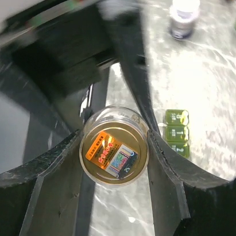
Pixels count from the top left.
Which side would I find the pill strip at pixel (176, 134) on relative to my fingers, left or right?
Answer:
Right, that's it.
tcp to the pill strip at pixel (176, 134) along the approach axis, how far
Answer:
Close to 0.139 meters.
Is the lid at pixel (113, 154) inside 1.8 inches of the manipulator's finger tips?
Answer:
Yes.
